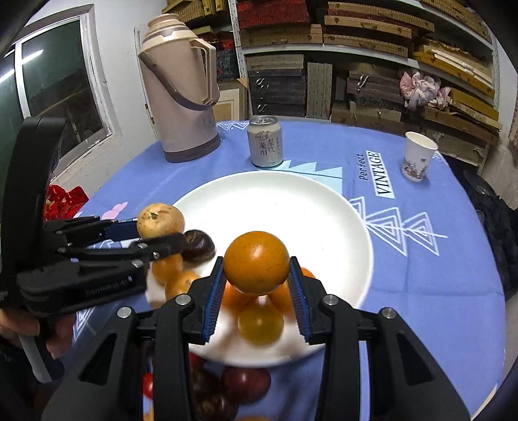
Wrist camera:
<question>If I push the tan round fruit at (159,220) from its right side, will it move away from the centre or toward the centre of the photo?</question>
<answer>away from the centre</answer>
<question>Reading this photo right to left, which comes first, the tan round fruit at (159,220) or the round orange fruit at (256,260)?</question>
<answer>the round orange fruit</answer>
